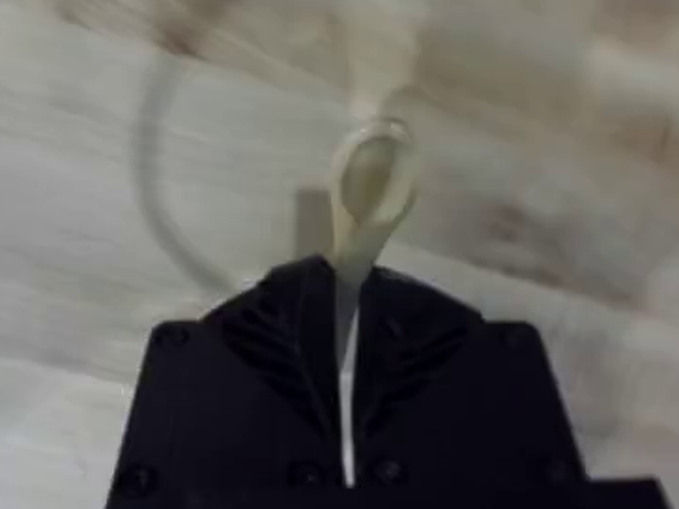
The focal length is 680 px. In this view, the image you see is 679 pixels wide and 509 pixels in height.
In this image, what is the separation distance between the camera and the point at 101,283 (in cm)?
27.4

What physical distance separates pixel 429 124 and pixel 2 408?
0.215m

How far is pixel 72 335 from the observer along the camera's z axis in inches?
11.14

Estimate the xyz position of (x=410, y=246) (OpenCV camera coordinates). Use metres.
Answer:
(0.028, -0.003, 0.270)

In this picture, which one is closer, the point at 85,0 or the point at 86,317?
the point at 85,0

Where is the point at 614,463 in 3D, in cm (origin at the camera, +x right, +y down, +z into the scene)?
(12.2, 9.3, 30.7)

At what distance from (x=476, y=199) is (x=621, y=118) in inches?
2.40

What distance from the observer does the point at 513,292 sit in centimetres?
27.9

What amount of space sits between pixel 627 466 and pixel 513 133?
162 millimetres

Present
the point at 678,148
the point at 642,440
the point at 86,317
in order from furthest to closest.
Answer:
1. the point at 642,440
2. the point at 86,317
3. the point at 678,148

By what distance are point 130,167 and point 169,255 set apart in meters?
0.038

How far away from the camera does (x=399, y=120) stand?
252mm

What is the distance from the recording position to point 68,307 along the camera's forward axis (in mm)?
278

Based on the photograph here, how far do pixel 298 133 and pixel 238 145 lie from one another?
2.3 centimetres

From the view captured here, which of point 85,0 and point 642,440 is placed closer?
point 85,0

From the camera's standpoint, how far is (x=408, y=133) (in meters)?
0.254

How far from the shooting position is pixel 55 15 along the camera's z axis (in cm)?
23.6

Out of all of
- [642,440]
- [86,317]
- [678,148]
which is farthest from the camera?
[642,440]

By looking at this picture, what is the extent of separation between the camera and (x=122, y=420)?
0.297 meters

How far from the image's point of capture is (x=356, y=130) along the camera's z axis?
0.253m

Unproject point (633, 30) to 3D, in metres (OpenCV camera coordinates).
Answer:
(0.105, -0.080, 0.242)

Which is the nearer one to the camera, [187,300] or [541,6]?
[541,6]

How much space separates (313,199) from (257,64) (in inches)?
2.14
